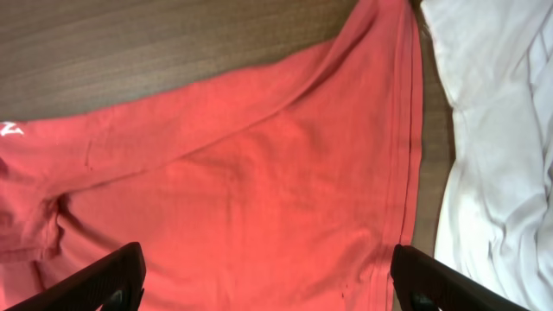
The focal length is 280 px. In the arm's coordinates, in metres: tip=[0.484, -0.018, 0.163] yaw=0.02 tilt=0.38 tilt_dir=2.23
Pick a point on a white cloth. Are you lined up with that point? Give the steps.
White cloth: pixel (492, 34)
Going straight down, the gripper lands at: (317, 169)
Gap right in the image ≈ 0.126 m
Gap up in the image ≈ 0.108 m
Image right, in the arm's axes = (cos(yaw), sin(yaw)) = (cos(0.02), sin(0.02)) = (1.000, 0.020)
Image up, in the arm's axes = (-sin(yaw), cos(yaw)) = (-0.020, 1.000)
Move = gap right × image right + gap up × image up = 0.126 × (1.000, 0.020) + 0.108 × (-0.020, 1.000) = (0.124, 0.111) m
New position = tip + move = (0.484, -0.018) + (0.124, 0.111) = (0.608, 0.093) m
Distance to move = √(0.124² + 0.111²) = 0.166 m
Lined up (within 0.02 m)? 0.166 ≥ 0.02, so no
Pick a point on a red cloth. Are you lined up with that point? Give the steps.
Red cloth: pixel (246, 171)
Going straight down, the gripper lands at: (317, 169)
Gap right in the image ≈ -0.070 m
Gap up in the image ≈ -0.006 m
Image right, in the arm's axes = (cos(yaw), sin(yaw)) = (cos(0.02), sin(0.02)) = (1.000, 0.020)
Image up, in the arm's axes = (-sin(yaw), cos(yaw)) = (-0.020, 1.000)
Move = gap right × image right + gap up × image up = -0.070 × (1.000, 0.020) + (-0.006) × (-0.020, 1.000) = (-0.070, -0.007) m
New position = tip + move = (0.484, -0.018) + (-0.070, -0.007) = (0.414, -0.025) m
Distance to move = √((-0.070)² + (-0.007)²) = 0.070 m
Lined up (within 0.02 m)? 0.070 ≥ 0.02, so no
